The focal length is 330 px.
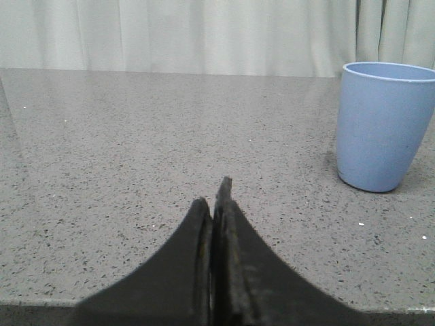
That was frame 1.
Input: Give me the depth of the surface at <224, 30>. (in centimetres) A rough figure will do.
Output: Approximately 74 cm.
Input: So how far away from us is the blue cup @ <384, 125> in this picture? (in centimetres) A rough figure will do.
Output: Close to 27 cm.
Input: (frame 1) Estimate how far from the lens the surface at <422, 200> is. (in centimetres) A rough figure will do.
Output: Looks like 30 cm.
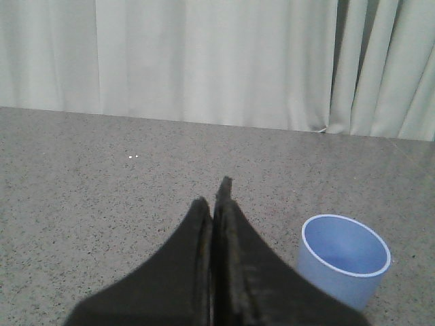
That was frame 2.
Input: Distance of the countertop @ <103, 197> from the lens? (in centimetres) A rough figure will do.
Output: 50 cm from the camera.
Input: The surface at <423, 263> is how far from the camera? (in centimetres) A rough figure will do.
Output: I'd say 45 cm.
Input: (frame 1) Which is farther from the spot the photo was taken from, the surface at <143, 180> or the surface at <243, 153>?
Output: It would be the surface at <243, 153>.
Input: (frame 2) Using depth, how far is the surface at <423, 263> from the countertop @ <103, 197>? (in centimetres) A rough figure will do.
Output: My estimate is 46 cm.
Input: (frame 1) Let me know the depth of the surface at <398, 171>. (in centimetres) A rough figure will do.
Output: 30 cm from the camera.
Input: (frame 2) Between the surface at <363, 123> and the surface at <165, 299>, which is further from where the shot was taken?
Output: The surface at <363, 123>, it's more distant.
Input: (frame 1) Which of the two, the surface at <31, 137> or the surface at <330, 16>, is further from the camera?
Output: Probably the surface at <330, 16>.
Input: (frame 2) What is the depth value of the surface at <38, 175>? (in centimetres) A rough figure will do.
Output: 54 cm or so.
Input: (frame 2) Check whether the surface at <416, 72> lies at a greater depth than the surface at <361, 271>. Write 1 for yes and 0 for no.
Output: 1
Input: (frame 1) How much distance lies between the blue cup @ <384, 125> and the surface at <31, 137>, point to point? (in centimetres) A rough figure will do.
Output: Best guess: 38 cm.
